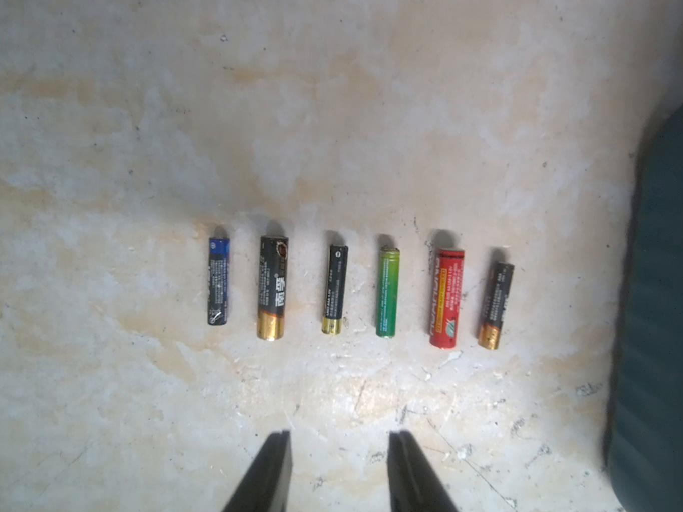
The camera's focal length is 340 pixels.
does the spot at pixel (x=236, y=38) sit closer to the lens than the spot at pixel (x=26, y=505) does
Yep

How much distance separates the camera from the spot at pixel (x=350, y=230)?
About 17.4 centimeters

Range to the spot at pixel (x=16, y=147)?
About 17.0 centimeters

Work out how far the spot at pixel (x=486, y=289) is from the camera's viewpoint.
About 17.8 centimeters

Let me know the depth of the spot at pixel (x=201, y=80).
About 16.6 centimeters

How far into the scene is the spot at pixel (x=384, y=447), counting from the camera?
About 19.1 centimeters

How distant is the spot at pixel (x=350, y=230) from the spot at pixel (x=201, y=80)?
About 9.9 centimeters

